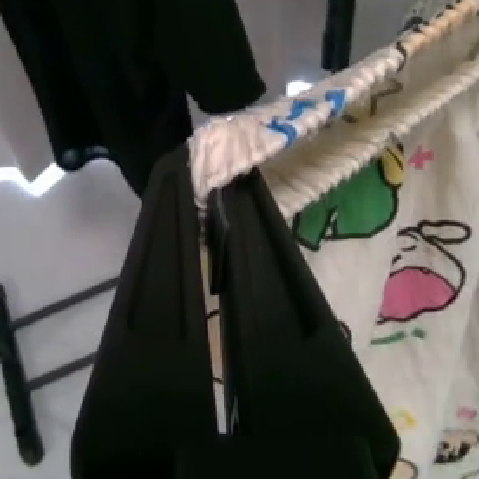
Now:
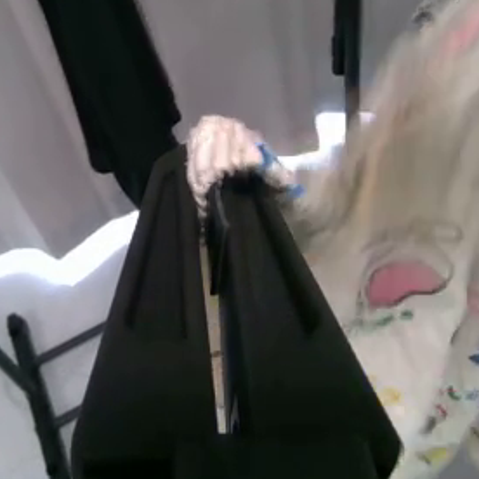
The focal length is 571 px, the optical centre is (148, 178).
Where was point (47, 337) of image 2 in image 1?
[24, 302]
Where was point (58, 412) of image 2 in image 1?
[29, 376]
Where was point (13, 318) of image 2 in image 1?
out of view
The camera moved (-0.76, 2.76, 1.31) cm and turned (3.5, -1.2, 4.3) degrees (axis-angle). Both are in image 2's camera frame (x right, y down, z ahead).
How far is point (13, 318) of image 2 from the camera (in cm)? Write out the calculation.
Match in image 1: out of view, so can't triangulate
Estimated depth ≈ 122.1 cm
